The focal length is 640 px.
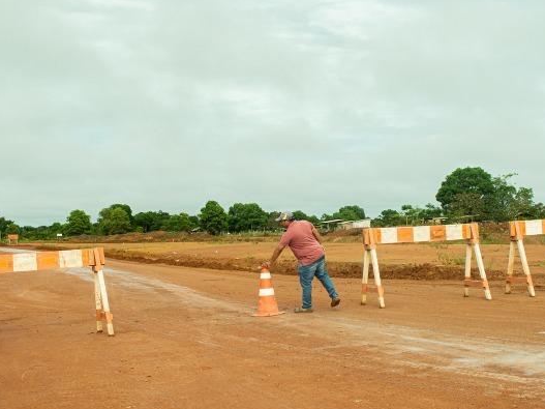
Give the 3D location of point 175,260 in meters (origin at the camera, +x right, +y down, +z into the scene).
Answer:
(-4.83, 2.78, 31.88)

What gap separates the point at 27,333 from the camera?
33.9ft

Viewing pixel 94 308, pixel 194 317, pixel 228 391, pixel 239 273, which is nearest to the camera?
pixel 228 391

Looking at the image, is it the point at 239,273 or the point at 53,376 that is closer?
the point at 53,376

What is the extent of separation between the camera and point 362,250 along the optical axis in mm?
31592

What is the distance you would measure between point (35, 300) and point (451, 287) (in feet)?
32.7

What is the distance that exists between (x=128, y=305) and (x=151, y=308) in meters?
0.75

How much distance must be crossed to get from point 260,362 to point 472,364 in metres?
2.30

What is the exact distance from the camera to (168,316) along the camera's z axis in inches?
463

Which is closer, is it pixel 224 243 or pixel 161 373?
pixel 161 373

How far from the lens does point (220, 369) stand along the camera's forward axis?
22.9 feet

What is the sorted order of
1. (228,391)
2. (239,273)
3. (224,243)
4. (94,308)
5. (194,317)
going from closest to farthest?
(228,391)
(194,317)
(94,308)
(239,273)
(224,243)

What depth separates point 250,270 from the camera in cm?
2453

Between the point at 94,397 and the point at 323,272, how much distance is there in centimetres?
646

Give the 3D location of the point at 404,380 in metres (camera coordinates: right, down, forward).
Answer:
(1.26, 1.67, 6.08)

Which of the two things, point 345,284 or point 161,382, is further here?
point 345,284

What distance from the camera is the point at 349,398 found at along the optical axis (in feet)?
18.2

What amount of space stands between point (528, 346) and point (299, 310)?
4.82m

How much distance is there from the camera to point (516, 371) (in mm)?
6229

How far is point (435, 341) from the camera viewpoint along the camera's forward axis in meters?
8.08

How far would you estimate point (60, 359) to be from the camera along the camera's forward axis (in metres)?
7.93

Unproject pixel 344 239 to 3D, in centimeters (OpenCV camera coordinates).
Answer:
(579, 282, 5118)

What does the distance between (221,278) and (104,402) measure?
48.5ft
